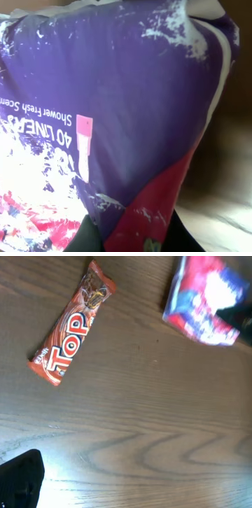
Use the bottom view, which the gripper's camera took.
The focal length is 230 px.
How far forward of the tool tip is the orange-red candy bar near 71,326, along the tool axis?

24.6 cm more.

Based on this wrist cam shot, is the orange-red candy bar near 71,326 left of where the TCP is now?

Yes

